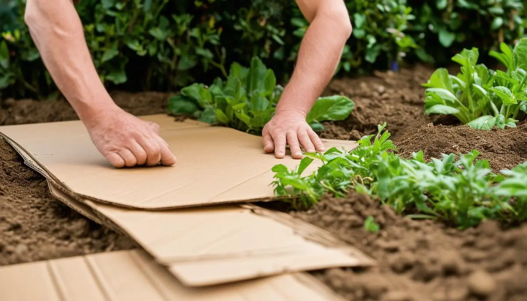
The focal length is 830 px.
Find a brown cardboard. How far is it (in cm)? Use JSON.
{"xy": [228, 240], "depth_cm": 114.6}
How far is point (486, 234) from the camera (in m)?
1.107
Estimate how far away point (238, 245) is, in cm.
113.2
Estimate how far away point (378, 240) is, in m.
1.133
